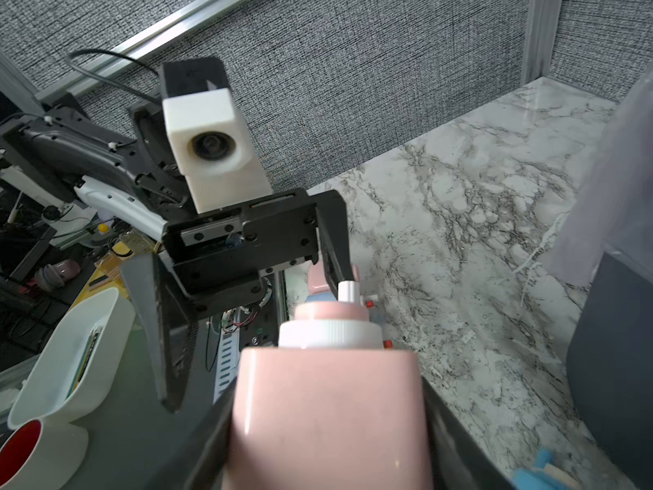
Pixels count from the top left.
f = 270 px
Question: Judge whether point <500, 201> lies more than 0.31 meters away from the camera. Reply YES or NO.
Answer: YES

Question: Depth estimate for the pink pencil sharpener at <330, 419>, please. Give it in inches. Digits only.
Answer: 3

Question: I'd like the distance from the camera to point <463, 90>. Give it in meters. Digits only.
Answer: 0.69

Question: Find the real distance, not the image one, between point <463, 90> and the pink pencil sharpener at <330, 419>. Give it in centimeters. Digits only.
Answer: 82

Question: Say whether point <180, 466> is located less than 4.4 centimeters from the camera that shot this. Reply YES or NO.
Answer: NO

